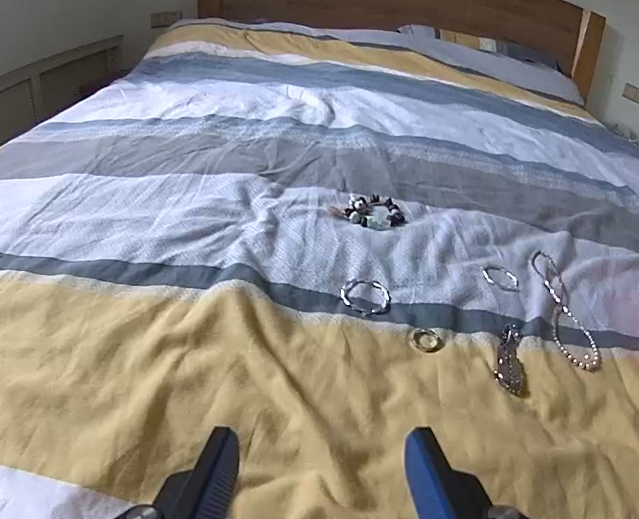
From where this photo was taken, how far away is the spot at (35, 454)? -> About 19.1 cm from the camera.
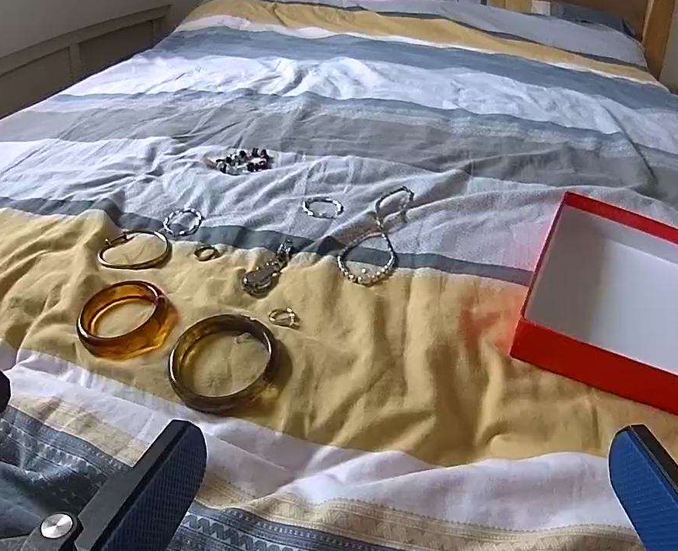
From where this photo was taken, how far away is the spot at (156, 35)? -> About 205.7 cm from the camera.
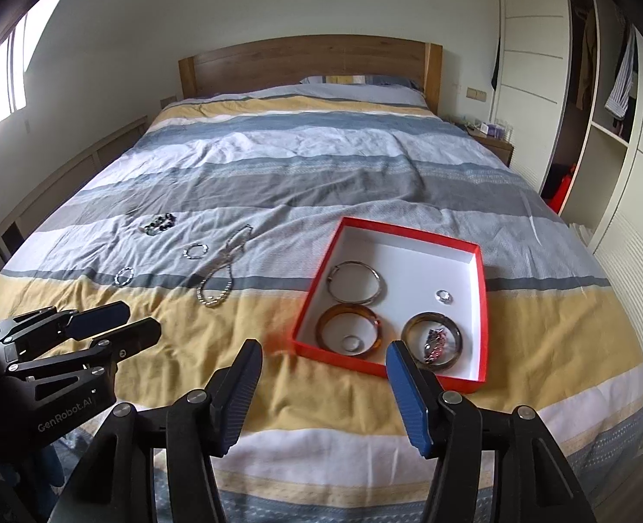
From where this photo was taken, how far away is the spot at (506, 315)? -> About 28.4 cm from the camera.
